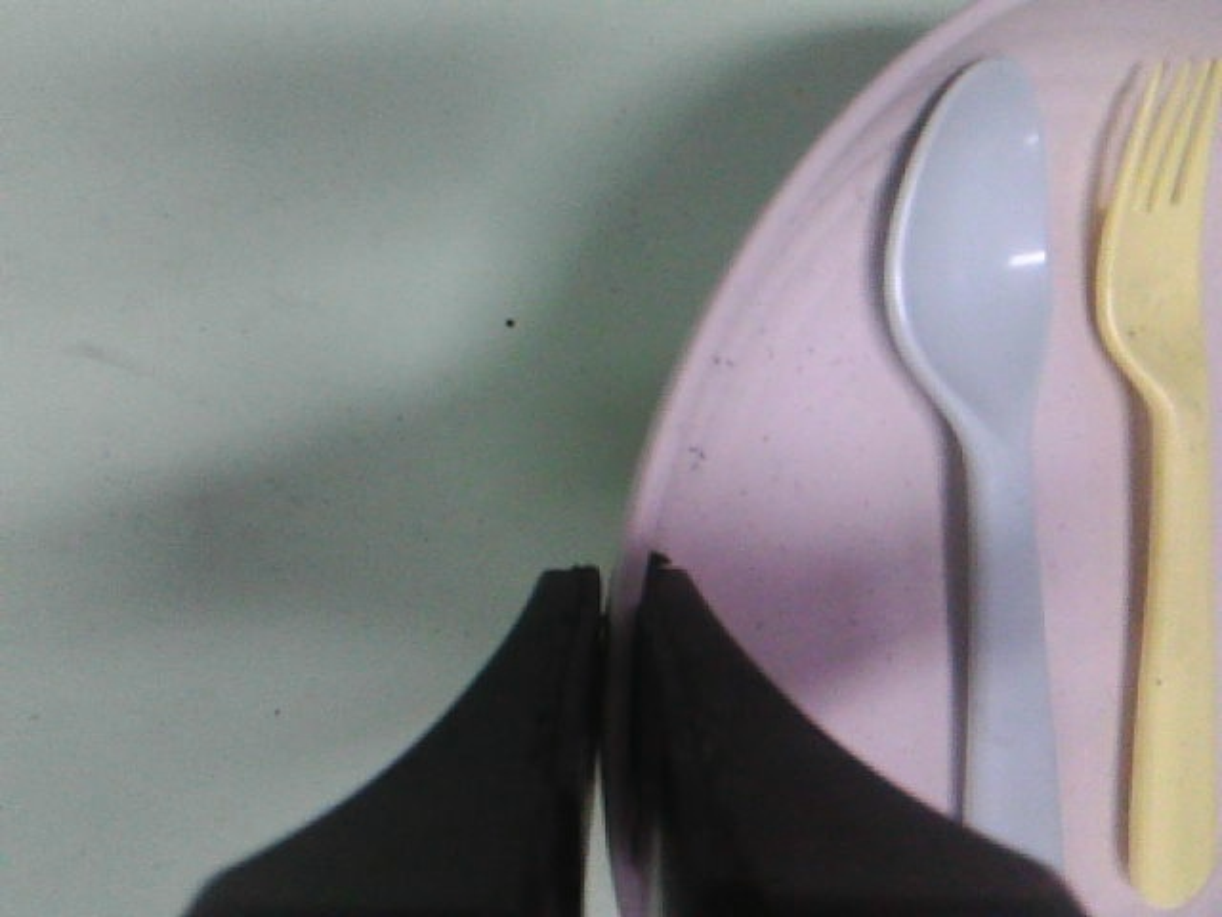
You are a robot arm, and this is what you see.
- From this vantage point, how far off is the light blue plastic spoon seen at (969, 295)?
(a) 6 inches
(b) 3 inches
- (a) 6 inches
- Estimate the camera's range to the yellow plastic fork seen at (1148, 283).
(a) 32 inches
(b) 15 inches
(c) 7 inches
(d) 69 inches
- (c) 7 inches
